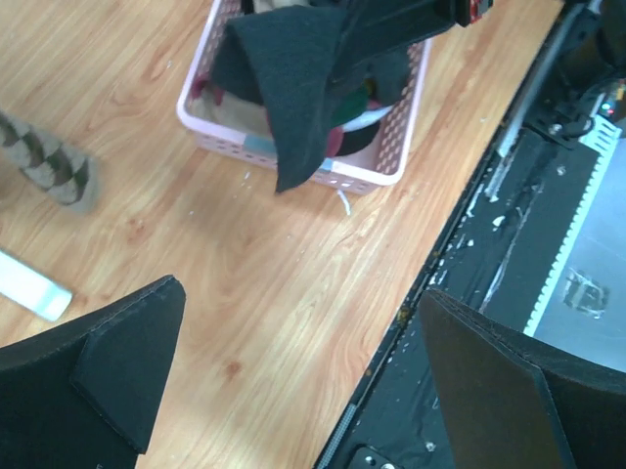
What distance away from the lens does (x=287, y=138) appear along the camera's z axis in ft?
0.856

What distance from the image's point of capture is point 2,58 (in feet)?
1.394

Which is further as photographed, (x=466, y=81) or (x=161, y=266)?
(x=466, y=81)

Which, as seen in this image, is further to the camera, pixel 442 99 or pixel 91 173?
pixel 442 99

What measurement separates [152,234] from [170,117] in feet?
0.417

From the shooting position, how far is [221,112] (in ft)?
1.327

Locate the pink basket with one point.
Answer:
(366,166)

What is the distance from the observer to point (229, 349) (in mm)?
410

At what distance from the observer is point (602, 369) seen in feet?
0.259

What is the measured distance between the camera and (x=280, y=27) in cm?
23.4

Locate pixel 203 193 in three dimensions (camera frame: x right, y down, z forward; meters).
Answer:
(-0.113, -0.042, 0.435)

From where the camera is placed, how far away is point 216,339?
40.9cm

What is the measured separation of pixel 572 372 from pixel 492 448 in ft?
0.090

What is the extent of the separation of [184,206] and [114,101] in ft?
0.448

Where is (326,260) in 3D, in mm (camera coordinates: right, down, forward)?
(13, 27, 444)

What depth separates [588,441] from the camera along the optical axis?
62 millimetres

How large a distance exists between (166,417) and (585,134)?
1.878 feet

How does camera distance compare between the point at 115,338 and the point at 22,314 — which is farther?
the point at 22,314
